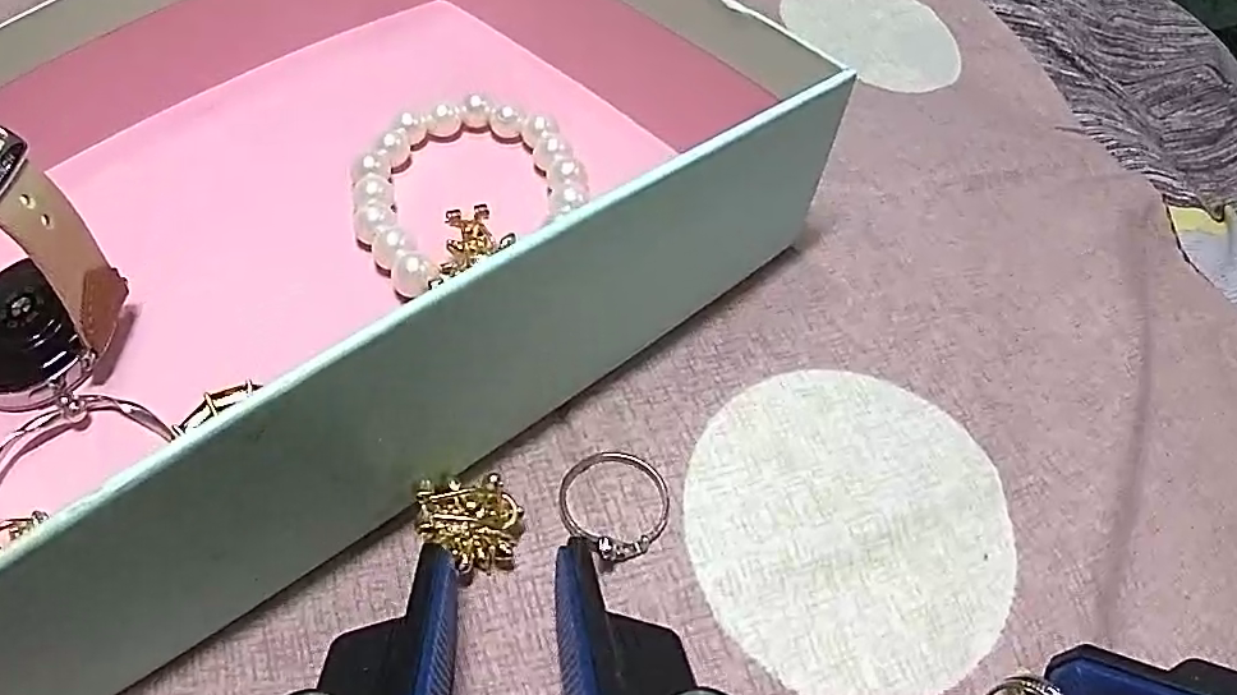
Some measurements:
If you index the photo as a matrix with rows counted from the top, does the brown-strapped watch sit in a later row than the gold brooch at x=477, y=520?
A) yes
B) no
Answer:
B)
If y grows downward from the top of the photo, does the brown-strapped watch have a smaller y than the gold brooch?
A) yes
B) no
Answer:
A)
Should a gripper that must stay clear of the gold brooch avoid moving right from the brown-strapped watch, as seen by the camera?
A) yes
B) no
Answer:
A)
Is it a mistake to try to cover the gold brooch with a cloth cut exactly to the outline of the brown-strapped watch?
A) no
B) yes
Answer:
A)
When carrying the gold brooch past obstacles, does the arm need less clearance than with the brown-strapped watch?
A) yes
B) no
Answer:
A)
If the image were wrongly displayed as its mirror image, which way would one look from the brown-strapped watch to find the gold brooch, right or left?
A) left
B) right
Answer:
A)
